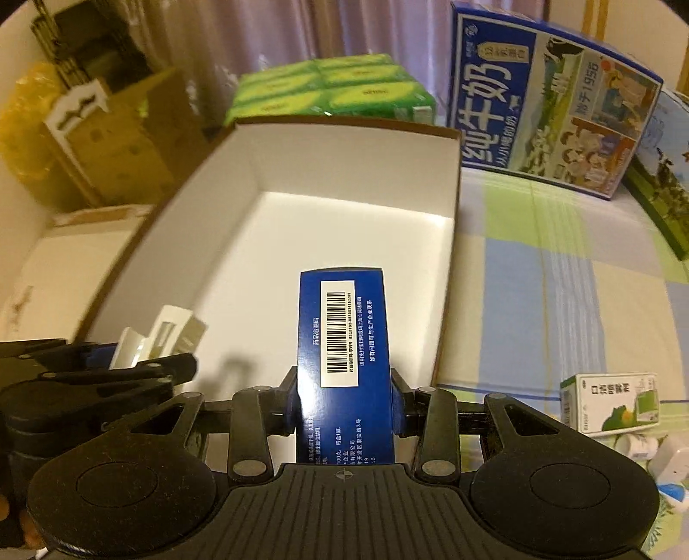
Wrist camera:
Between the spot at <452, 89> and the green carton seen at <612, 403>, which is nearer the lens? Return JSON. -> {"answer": "green carton seen at <612, 403>"}
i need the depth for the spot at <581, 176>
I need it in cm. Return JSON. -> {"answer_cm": 34.2}
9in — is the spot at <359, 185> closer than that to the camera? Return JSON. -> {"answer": false}
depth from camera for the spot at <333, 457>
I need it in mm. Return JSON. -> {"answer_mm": 103}
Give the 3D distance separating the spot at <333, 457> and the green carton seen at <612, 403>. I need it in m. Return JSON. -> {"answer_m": 0.256}
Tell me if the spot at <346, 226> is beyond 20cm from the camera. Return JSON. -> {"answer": true}
